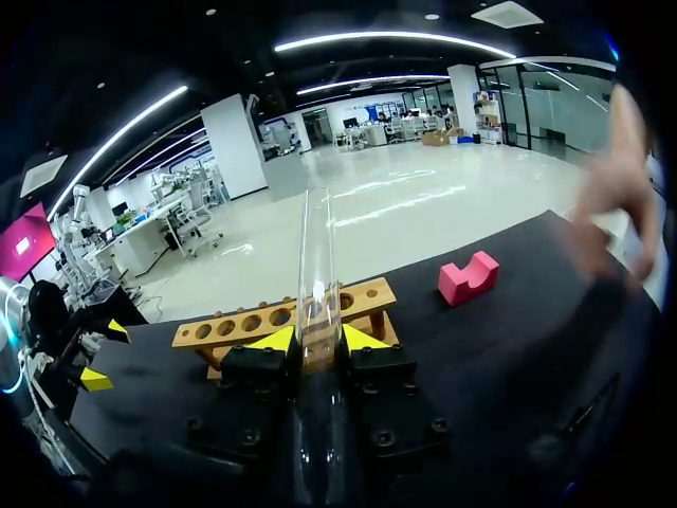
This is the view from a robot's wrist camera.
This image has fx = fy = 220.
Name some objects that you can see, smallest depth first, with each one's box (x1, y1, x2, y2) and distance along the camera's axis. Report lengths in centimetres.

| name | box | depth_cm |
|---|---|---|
| wooden test tube rack | [172, 277, 397, 369] | 18.7 |
| pink block | [438, 251, 499, 306] | 22.8 |
| office chair | [177, 181, 223, 257] | 276.9 |
| cardboard box | [481, 114, 500, 127] | 395.9 |
| cardboard box | [445, 128, 464, 138] | 465.0 |
| cardboard box | [422, 131, 449, 146] | 480.2 |
| office chair | [411, 116, 425, 140] | 538.6 |
| office chair | [401, 119, 417, 141] | 549.9 |
| white desk | [364, 125, 387, 146] | 568.2 |
| office chair | [385, 121, 404, 144] | 569.4 |
| office chair | [347, 128, 368, 151] | 575.7 |
| office chair | [333, 132, 348, 151] | 590.1 |

